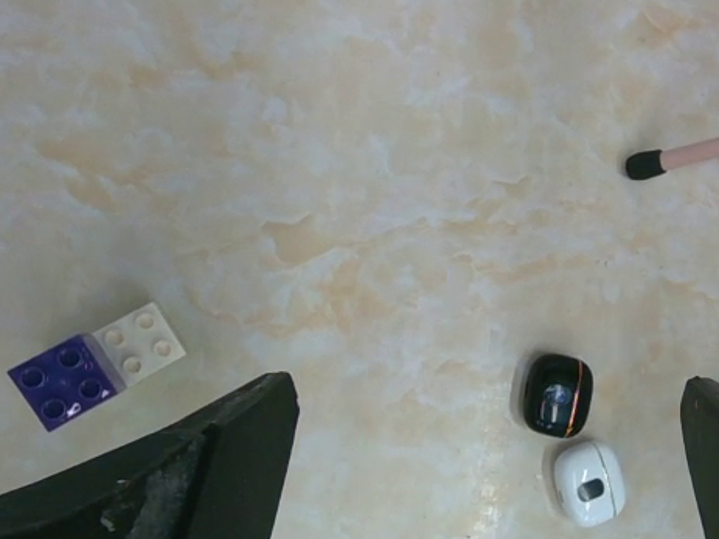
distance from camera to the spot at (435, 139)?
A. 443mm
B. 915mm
A
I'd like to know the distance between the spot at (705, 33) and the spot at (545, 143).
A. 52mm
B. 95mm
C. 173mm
C
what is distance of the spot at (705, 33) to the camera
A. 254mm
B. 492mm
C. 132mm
B
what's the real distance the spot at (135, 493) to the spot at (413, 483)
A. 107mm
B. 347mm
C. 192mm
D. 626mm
B
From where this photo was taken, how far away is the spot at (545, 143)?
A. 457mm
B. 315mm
A
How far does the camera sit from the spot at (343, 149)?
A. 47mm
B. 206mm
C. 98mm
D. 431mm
D
